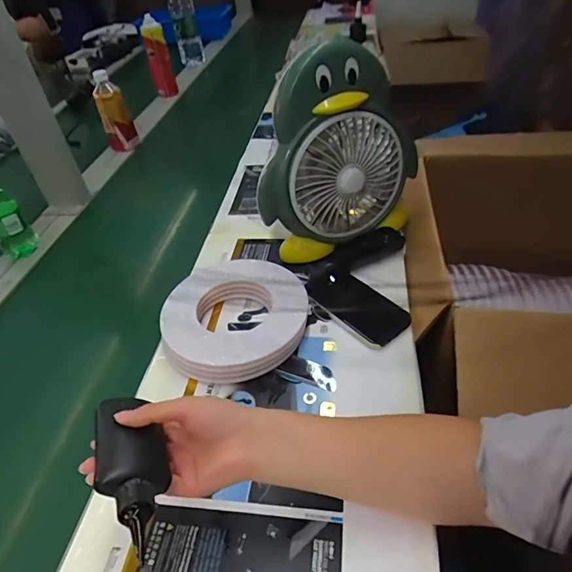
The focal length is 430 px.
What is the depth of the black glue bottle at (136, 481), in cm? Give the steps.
Edge pixels: (141, 399), (141, 564)
Actual span: about 12.8 cm
Apparent span = 564 - 399 = 165 px
Distance = focal length * actual span / apparent span = 430 * 12.8 / 165 = 33.4 cm
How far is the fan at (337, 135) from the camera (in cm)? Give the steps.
Edge pixels: (321, 43), (321, 258)
Actual span: about 32.0 cm
Apparent span = 258 - 43 = 215 px
Distance = focal length * actual span / apparent span = 430 * 32.0 / 215 = 64.0 cm
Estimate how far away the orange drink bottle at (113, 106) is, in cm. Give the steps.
Edge pixels: (99, 69), (128, 151)
Actual span: about 21.7 cm
Apparent span = sqrt((128 - 99)^2 + (151 - 69)^2) = 87 px
Distance = focal length * actual span / apparent span = 430 * 21.7 / 87 = 107.3 cm
